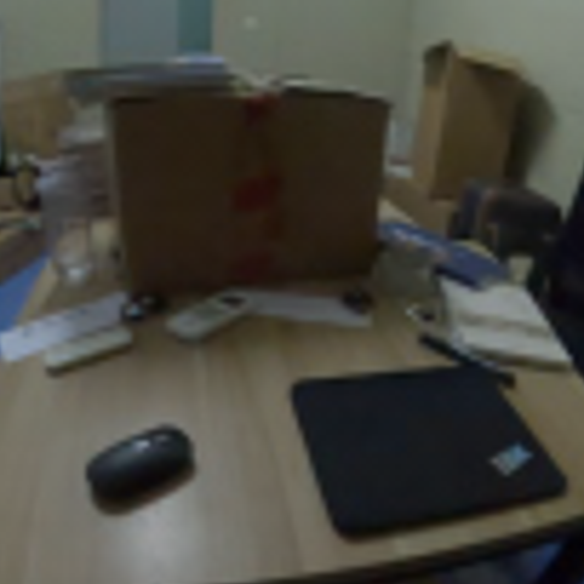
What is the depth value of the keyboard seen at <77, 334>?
~64.9 centimeters.
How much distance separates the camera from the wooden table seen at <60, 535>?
~35.0 centimeters.
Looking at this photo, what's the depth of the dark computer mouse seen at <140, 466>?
~40.1 centimeters.
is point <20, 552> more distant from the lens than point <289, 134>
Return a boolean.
False
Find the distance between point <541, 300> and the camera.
~150.7 centimeters.
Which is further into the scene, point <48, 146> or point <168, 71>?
Point <48, 146>.
